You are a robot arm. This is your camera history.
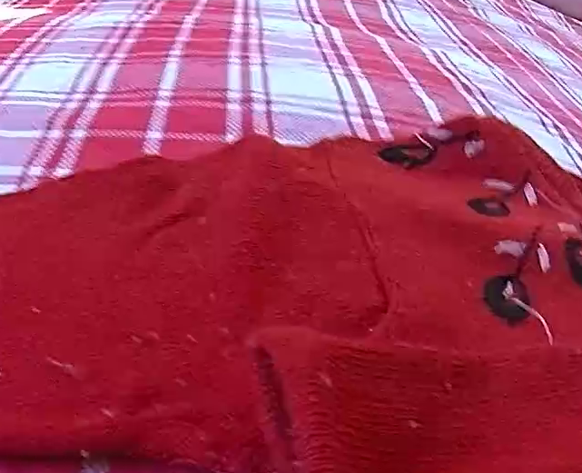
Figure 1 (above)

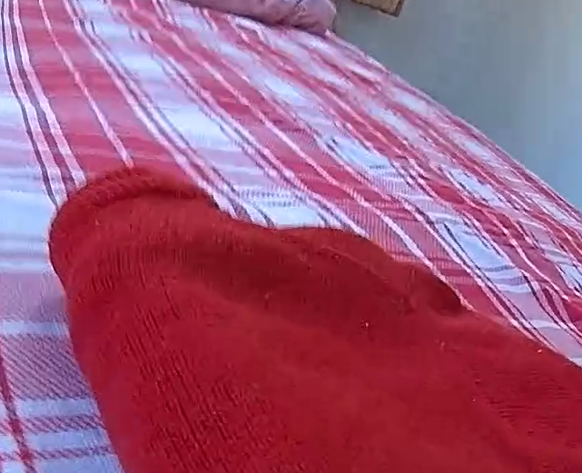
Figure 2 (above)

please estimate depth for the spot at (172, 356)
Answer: About 15.2 centimeters.
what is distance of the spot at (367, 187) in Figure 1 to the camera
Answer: About 24.5 centimeters.
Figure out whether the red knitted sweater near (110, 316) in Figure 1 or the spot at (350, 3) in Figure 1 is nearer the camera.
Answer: The red knitted sweater near (110, 316) in Figure 1.
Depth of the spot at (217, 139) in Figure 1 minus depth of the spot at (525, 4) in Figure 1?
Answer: About -68.1 centimeters.
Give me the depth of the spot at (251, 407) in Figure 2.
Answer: About 13.8 centimeters.
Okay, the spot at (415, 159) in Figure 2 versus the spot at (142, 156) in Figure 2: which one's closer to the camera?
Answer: The spot at (142, 156) in Figure 2.
